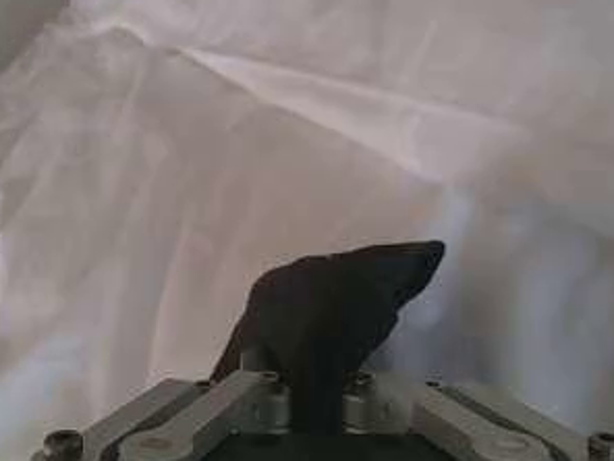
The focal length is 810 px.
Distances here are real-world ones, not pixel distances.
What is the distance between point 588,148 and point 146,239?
284 millimetres

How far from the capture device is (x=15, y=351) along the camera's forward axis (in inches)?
20.56

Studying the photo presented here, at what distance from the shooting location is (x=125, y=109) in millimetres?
682

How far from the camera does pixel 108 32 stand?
911 mm

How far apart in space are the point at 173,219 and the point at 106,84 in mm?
364

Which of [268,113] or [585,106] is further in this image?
[268,113]

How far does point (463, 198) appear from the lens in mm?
329

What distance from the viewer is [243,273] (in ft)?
1.284

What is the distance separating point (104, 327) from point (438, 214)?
0.205m

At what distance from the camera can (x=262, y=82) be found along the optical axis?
50.8 centimetres

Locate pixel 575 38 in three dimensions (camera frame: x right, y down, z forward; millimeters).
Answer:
(91, -66, 278)

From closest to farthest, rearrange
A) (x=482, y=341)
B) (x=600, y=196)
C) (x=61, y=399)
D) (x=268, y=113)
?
(x=600, y=196), (x=482, y=341), (x=61, y=399), (x=268, y=113)

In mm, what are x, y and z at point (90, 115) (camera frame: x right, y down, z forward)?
(-203, -108, 746)

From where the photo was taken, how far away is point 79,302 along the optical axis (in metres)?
0.471

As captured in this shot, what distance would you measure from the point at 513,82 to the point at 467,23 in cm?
4.8

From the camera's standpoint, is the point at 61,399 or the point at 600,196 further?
the point at 61,399

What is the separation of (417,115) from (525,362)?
11.6cm

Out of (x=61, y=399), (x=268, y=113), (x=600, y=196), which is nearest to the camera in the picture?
(x=600, y=196)

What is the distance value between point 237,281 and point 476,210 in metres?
0.127

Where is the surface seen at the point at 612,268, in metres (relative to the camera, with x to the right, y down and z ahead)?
(0.097, 0.012, 0.263)

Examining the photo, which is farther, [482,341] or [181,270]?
[181,270]

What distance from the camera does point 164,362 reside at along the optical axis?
1.281ft

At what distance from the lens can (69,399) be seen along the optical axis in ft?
1.384
